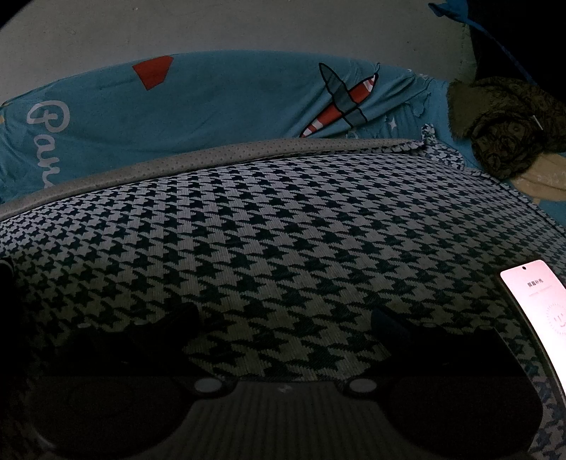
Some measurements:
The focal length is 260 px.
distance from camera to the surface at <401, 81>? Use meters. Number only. 0.41
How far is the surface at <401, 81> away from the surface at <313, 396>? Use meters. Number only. 0.56
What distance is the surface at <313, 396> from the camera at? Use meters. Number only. 0.05
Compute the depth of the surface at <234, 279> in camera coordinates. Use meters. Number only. 0.17
